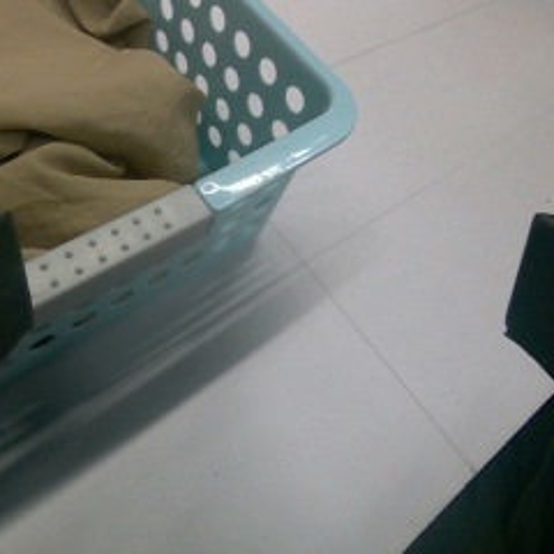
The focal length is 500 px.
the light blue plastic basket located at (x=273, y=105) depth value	18.0 cm.
